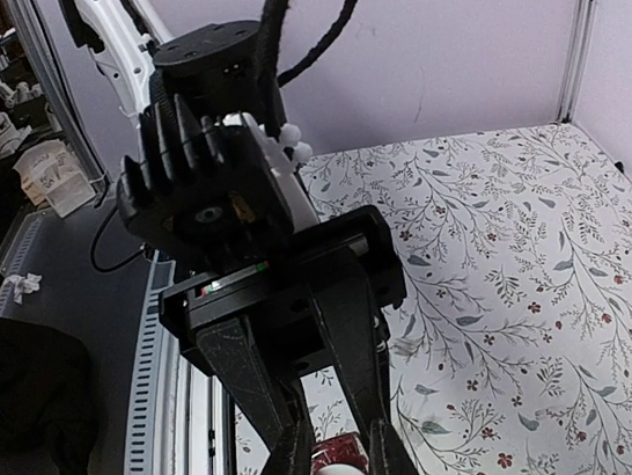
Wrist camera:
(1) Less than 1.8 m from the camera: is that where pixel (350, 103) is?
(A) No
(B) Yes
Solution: (B)
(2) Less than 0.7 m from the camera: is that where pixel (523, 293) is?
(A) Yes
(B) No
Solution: (A)
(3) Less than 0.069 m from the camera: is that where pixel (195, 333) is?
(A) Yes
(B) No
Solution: (B)
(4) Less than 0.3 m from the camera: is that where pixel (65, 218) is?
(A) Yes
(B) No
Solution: (B)
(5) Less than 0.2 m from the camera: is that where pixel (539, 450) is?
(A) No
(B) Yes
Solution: (A)
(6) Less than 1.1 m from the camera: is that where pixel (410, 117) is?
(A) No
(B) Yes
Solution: (B)
